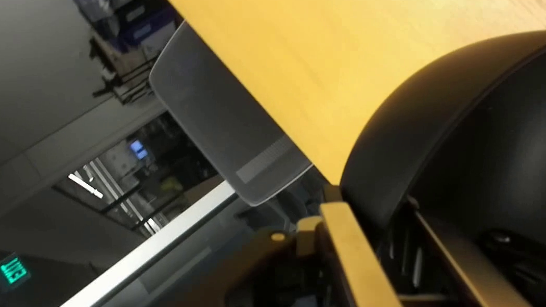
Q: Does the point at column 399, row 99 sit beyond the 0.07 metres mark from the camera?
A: Yes.
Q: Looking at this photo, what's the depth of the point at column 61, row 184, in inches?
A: 175.2 inches.
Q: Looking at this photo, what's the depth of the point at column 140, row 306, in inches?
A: 129.5 inches.
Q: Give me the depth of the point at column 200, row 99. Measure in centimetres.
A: 101.0 centimetres.
